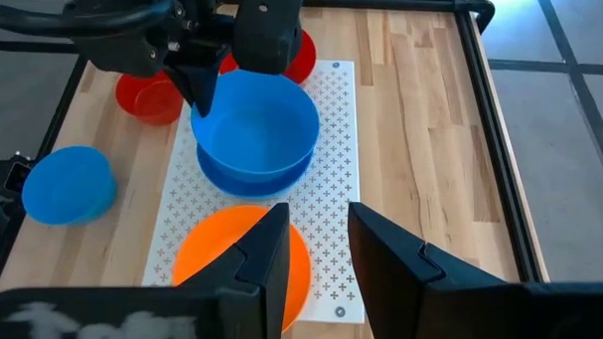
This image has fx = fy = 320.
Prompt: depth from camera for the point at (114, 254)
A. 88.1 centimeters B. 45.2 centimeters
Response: B.

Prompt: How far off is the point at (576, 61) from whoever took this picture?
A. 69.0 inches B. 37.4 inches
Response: A.

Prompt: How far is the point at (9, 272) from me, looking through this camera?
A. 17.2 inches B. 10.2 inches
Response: A.

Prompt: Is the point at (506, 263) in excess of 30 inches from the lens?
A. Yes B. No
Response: B.

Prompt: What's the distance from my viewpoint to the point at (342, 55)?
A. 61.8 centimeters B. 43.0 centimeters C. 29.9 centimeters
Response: A.

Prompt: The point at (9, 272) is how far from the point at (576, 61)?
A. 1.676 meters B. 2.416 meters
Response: B.

